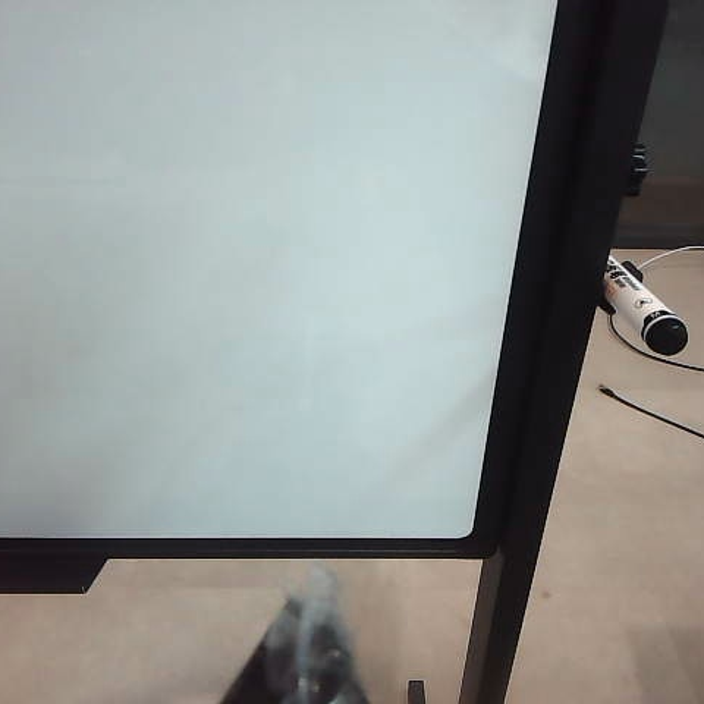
Prompt: Does the pen surpass 3 centimeters in width? (yes/no)
Response: No

Prompt: Work out how far the pen is from the camera's viewpoint. (Unit: cm) Reply in plain English.
Response: 26.3 centimeters, roughly.

